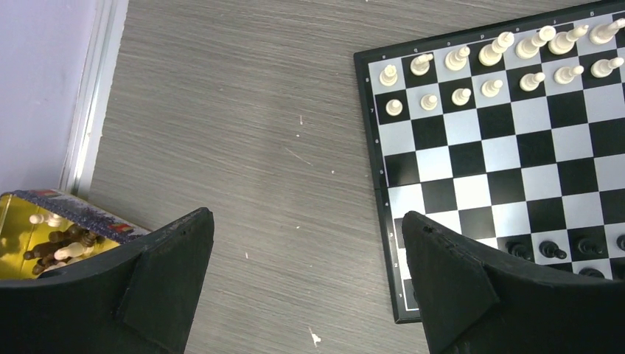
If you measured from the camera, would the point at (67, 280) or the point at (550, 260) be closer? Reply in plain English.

The point at (67, 280).

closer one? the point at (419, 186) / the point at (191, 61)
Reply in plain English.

The point at (419, 186), it seems.

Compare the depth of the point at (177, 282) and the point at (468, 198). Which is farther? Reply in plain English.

The point at (468, 198) is further.

